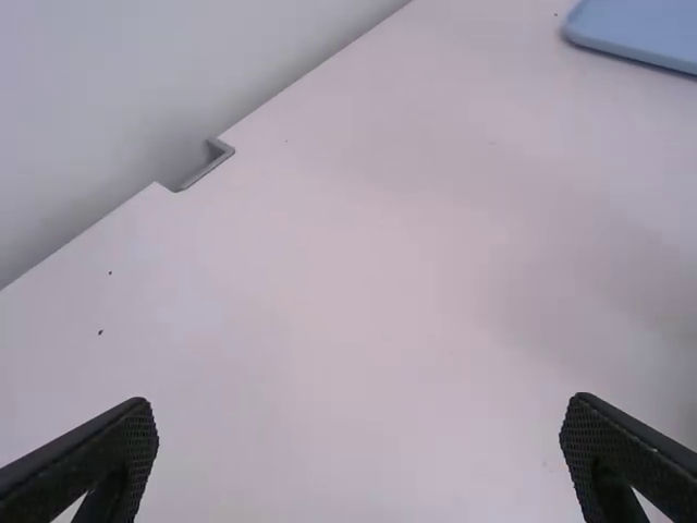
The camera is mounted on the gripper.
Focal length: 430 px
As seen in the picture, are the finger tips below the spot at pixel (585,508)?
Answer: No.
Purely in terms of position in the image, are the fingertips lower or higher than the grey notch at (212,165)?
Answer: The fingertips are lower in the image.
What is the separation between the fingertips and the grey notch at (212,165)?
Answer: I'd put it at 32.1 centimeters.
